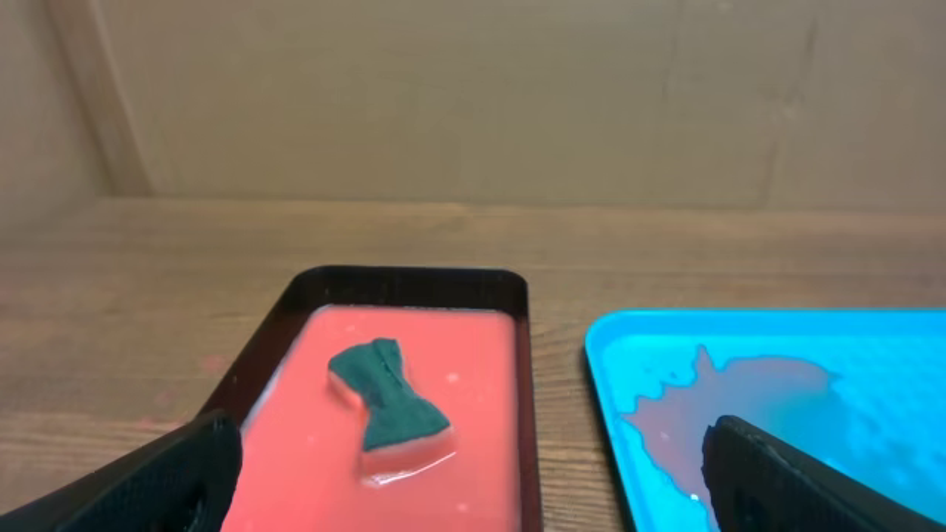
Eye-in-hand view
Does the sponge seen at column 408, row 430 lie on the left-hand or right-hand side of the gripper?

left

What forward distance along the tool axis separates the fingertips from the sponge seen at column 408, row 430, in cm? Round it. Number only.

13

